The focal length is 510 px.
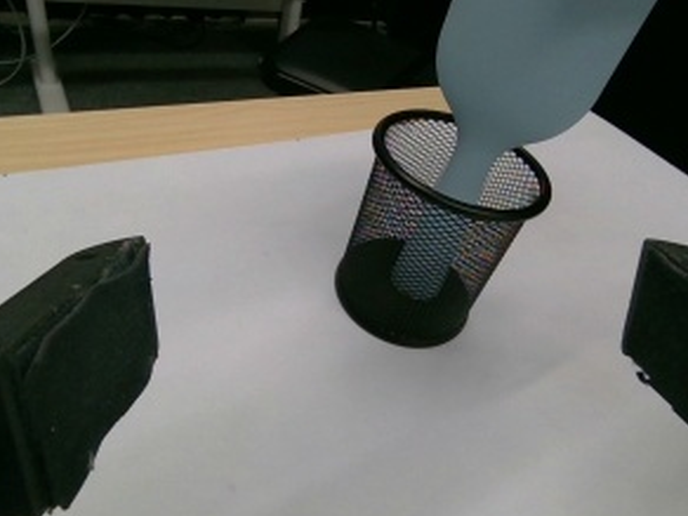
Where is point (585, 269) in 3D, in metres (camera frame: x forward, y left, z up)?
(0.371, -0.178, -0.009)

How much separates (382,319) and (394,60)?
1000mm

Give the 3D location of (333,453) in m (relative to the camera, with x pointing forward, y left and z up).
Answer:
(0.228, 0.005, -0.087)

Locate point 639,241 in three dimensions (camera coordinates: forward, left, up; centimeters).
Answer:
(41.7, -24.6, 1.4)

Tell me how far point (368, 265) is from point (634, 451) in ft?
0.564

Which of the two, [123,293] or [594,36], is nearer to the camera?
[123,293]

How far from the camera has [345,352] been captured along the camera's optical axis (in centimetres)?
26.9

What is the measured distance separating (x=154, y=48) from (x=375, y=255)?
186.1 centimetres

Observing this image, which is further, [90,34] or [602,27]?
[90,34]

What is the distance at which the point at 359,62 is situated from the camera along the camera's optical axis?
1092 mm

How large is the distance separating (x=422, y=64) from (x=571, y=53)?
2.472 ft

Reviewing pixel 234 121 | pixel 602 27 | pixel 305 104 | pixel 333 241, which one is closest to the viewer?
pixel 602 27

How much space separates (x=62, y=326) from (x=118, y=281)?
0.015 m

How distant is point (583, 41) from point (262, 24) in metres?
2.263

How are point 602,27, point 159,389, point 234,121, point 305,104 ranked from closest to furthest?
point 602,27
point 159,389
point 234,121
point 305,104

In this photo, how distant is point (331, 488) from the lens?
21.6 cm

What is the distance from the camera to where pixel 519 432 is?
25.7cm

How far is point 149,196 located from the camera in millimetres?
323

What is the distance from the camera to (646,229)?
0.432m

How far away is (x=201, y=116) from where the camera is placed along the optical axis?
439mm

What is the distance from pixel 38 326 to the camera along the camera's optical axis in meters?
0.065

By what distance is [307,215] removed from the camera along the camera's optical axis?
1.126 ft
